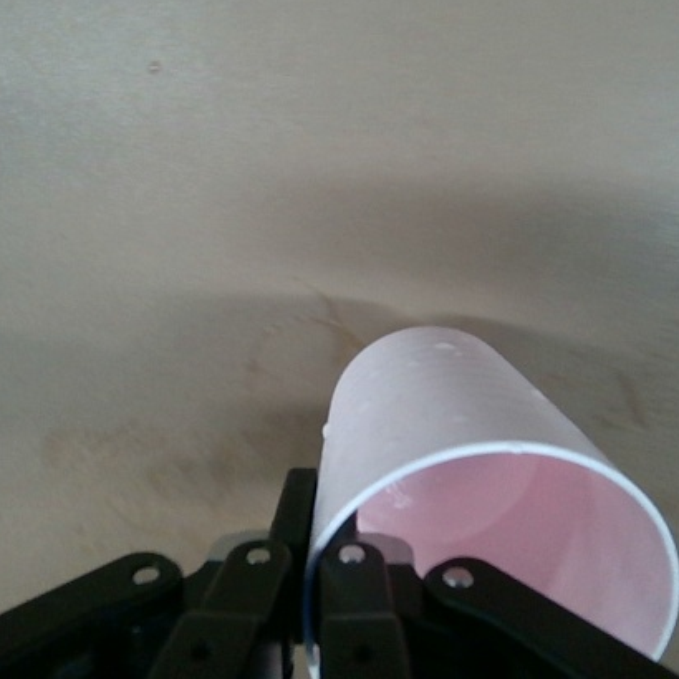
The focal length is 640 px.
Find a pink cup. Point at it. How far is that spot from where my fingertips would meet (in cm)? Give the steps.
Where the fingertips would meet: at (321, 531), depth ≈ 16.4 cm
Pink cup: at (530, 500), depth ≈ 19.2 cm
Forward = object depth − fingertip depth = 19.2 − 16.4 = 2.8 cm
Right of the fingertips ≈ 6.1 cm
Down from the fingertips ≈ 0.2 cm
Total distance = √(forward² + right² + down²) = √(2.8² + 6.1² + 0.2²) = 6.7 cm
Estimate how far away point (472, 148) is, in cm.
20.7
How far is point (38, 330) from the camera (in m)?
0.216
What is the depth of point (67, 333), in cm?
21.7
